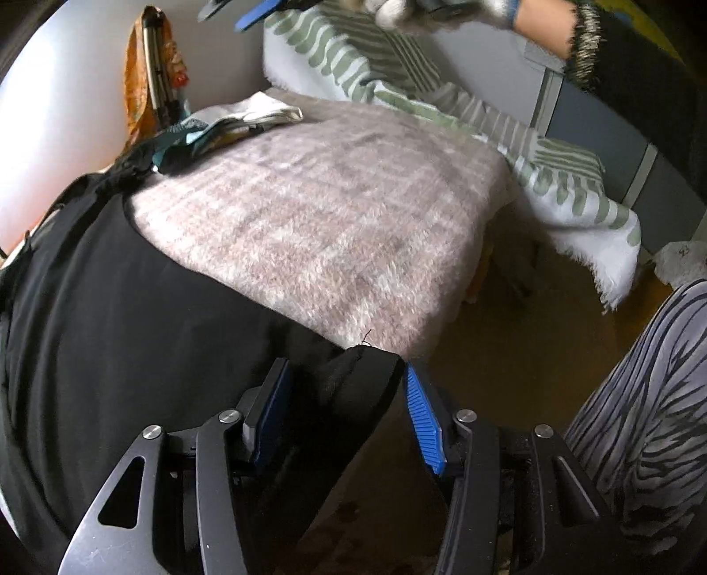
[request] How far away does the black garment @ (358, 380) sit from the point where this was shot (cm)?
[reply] 11.3 centimetres
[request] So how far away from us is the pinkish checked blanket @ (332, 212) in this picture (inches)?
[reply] 7.7 inches
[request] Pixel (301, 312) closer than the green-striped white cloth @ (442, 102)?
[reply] Yes
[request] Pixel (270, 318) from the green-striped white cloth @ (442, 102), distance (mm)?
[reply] 893 millimetres
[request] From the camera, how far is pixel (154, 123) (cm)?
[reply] 35.2 centimetres
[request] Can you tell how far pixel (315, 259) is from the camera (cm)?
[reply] 16.3 centimetres
